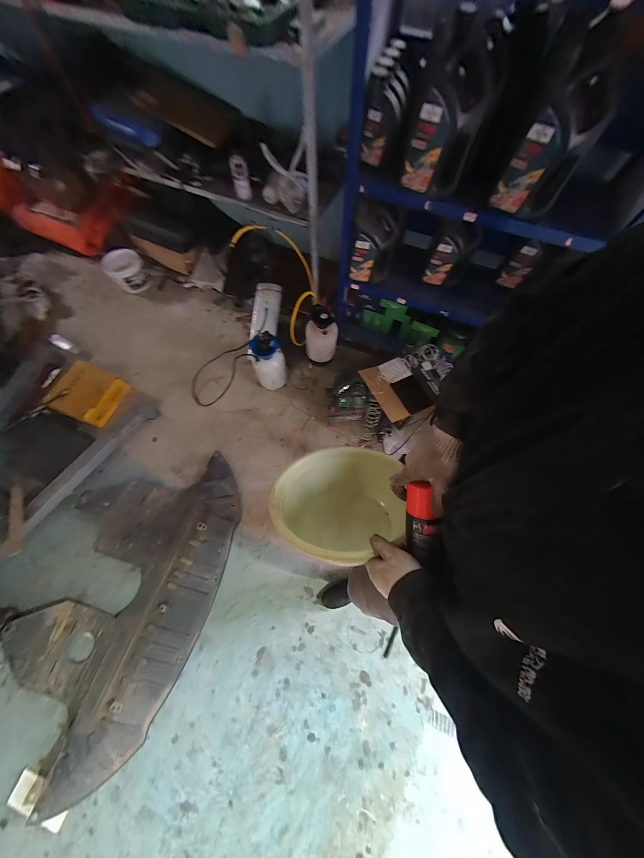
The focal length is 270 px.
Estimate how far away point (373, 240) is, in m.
1.086
